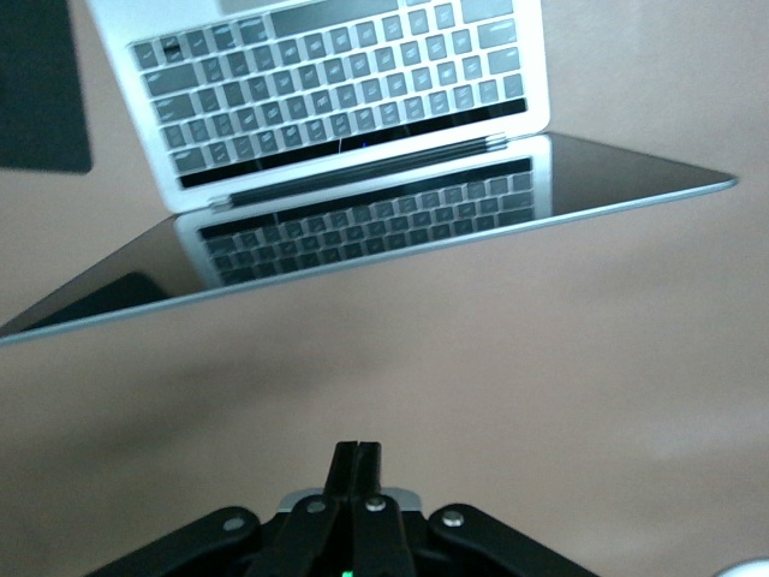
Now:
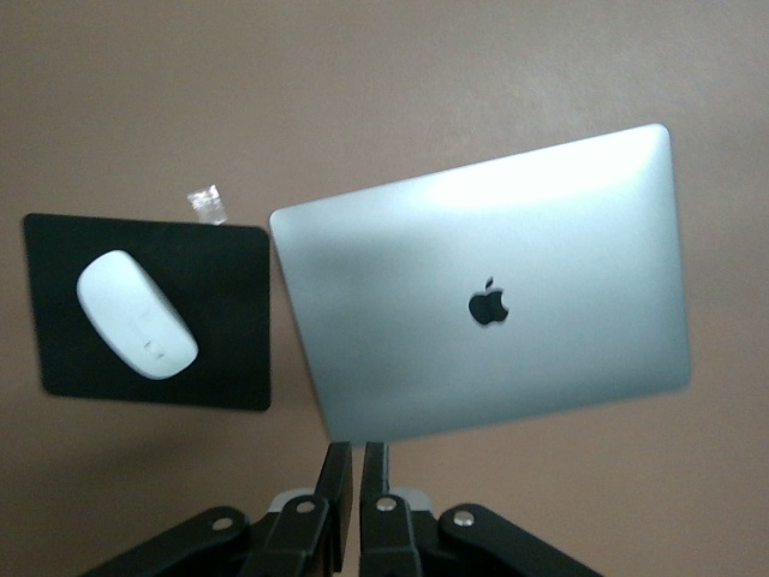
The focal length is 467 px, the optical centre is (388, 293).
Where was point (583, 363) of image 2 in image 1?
[435, 102]
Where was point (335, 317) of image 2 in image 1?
[152, 44]
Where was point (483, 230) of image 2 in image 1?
out of view
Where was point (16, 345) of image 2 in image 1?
out of view
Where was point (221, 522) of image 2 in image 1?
on the gripper
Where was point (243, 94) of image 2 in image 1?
out of view
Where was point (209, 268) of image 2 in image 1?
out of view
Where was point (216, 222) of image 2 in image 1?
out of view
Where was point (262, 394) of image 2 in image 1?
[81, 151]
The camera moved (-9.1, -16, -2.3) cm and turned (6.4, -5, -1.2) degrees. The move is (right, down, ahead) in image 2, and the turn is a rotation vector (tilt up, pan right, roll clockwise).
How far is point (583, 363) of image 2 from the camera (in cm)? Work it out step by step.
Same point in image 1: (435, 102)
Lens distortion: small
Without the rotation = (435, 102) rotated by (-6.4, 5, 1.2) degrees = (477, 160)
Shift in y = 160 - 363 = -203 px
Pixels from centre = 160 - 293 = -133 px
Depth = (focal length * move down - pixels from centre * move ahead) / shift = (467 * (-16) - (-133) * (-2.3)) / (-203) = (-7472 - 305.9) / (-203) = -7777.9 / (-203) = 38.3 cm
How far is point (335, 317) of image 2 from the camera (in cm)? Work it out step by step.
Same point in image 1: (152, 44)
Lens distortion: small
Without the rotation = (152, 44) rotated by (-6.4, 5, 1.2) degrees = (216, 111)
Shift in y = 111 - 317 = -206 px
Pixels from centre = 111 - 293 = -182 px
Depth = (focal length * move down - pixels from centre * move ahead) / shift = (467 * (-16) - (-182) * (-2.3)) / (-206) = (-7472 - 418.6) / (-206) = -7890.6 / (-206) = 38.3 cm
